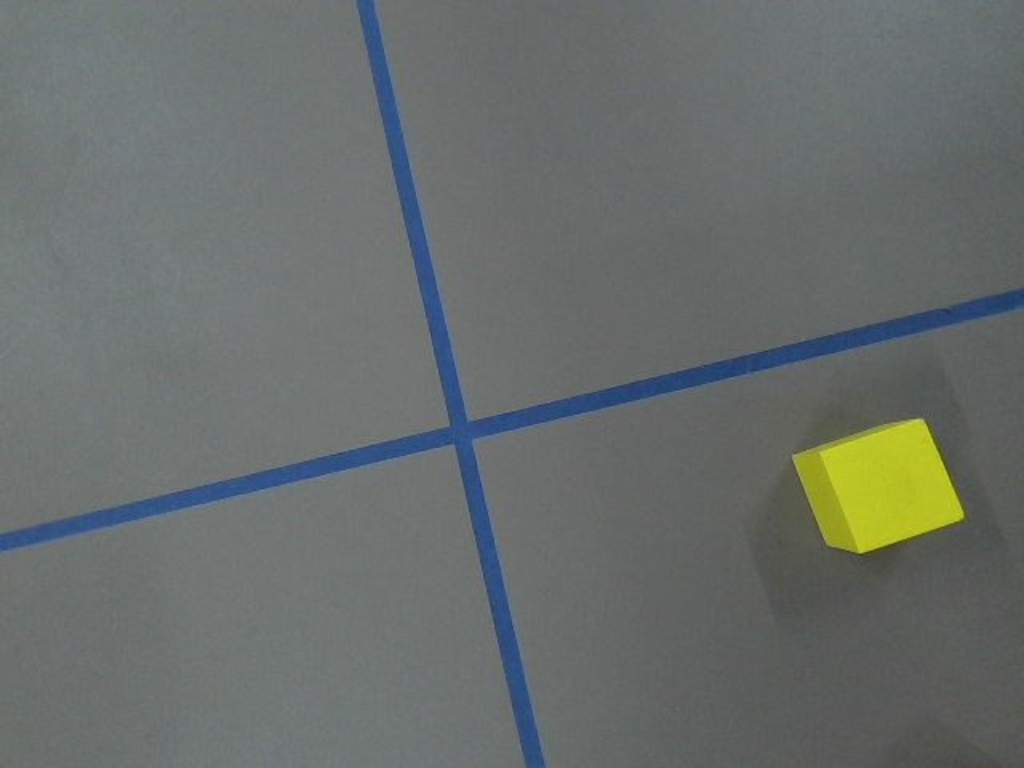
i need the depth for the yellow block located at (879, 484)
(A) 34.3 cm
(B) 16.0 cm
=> (A)
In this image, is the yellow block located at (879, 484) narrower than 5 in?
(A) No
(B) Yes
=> (B)
